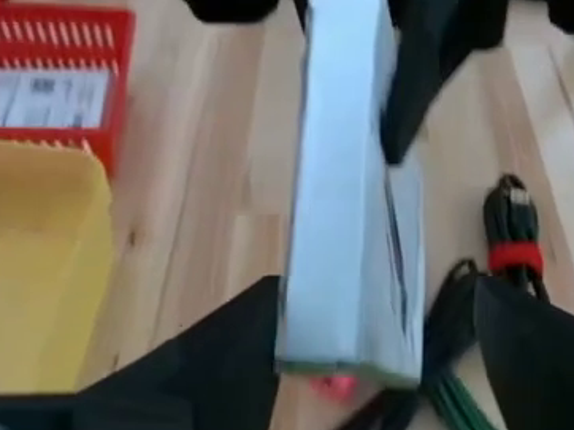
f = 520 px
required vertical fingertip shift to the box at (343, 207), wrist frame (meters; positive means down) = -0.022
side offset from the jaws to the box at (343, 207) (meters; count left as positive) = 0.009
